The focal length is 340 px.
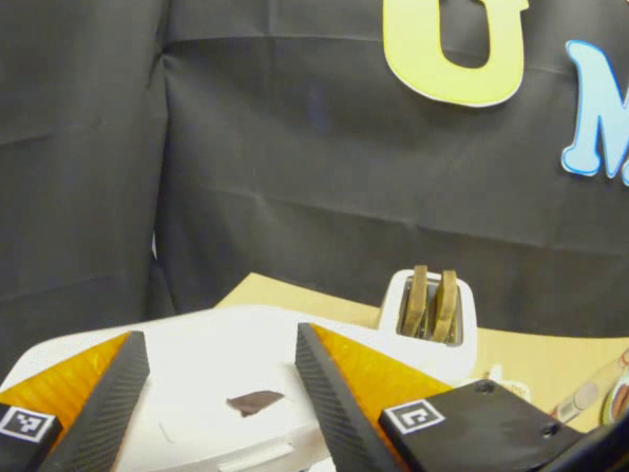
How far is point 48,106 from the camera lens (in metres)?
0.47

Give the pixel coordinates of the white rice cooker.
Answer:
(216,427)

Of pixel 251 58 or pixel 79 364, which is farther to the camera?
pixel 251 58

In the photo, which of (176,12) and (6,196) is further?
(176,12)

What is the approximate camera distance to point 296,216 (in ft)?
2.52

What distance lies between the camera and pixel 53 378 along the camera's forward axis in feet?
0.28

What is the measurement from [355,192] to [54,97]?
683 mm

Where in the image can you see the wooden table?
(544,363)

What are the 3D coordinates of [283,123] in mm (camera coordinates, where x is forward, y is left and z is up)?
(688, 60, 275)

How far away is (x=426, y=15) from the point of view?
1.674 ft

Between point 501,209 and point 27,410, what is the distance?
76.6 centimetres

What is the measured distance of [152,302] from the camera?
0.96 metres

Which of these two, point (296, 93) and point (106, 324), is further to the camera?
point (106, 324)

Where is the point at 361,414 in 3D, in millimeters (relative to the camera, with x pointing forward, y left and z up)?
(92, -19, -63)

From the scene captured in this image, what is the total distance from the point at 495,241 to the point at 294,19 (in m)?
0.69

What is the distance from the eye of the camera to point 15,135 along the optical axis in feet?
1.41

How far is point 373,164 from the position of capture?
2.215ft

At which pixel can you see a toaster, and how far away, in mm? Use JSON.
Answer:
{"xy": [430, 321], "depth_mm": 436}

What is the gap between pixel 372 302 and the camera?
822 mm

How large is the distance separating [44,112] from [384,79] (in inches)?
27.70
